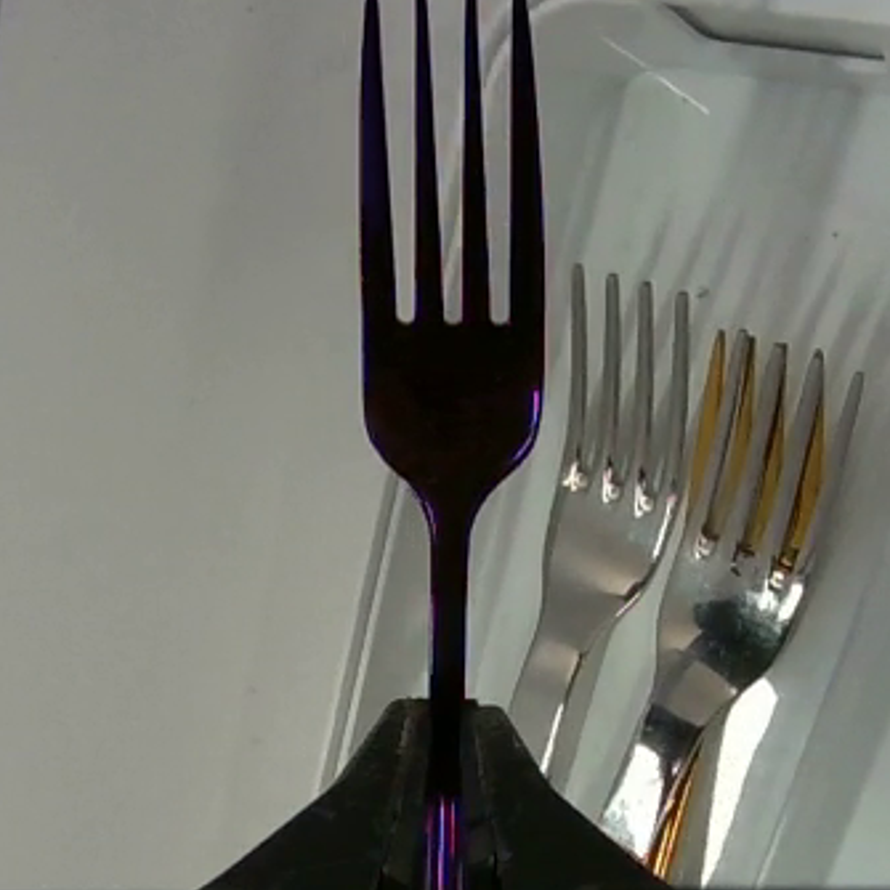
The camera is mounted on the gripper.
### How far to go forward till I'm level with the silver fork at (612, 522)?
2 in

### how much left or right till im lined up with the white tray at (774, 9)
right 2 in

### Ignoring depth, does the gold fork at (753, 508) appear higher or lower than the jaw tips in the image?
higher

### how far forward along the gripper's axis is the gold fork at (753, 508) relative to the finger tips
2 in

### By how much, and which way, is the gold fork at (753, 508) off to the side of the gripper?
right 2 in

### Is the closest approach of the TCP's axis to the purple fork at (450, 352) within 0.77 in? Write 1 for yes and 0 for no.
0

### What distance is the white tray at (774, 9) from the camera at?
6 in

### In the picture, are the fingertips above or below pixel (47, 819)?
above

